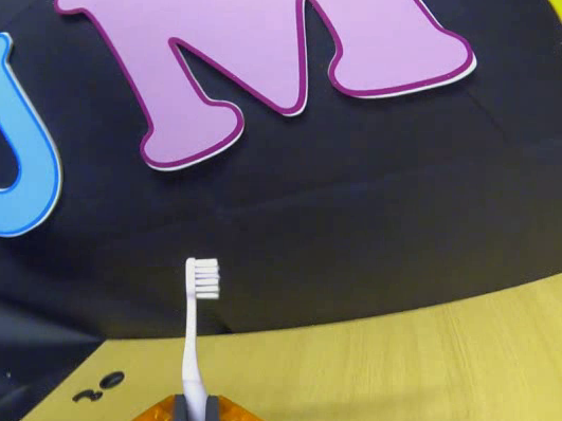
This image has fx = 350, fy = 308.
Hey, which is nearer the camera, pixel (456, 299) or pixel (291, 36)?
Pixel (291, 36) is the nearer one.
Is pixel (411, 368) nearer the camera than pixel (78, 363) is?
Yes
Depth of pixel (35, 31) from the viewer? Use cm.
Depth: 28.2 cm.
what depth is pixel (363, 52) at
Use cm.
Close to 28.6 cm.
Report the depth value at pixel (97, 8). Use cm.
Looks like 27.3 cm.
